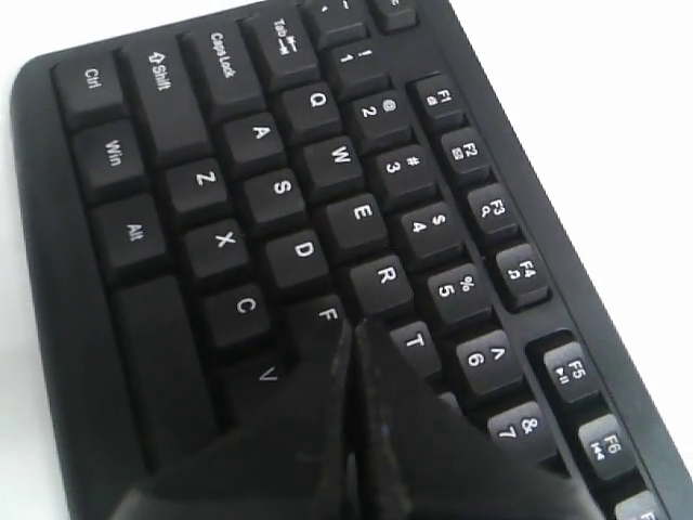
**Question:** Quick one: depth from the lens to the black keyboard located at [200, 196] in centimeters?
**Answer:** Somewhere near 15 cm.

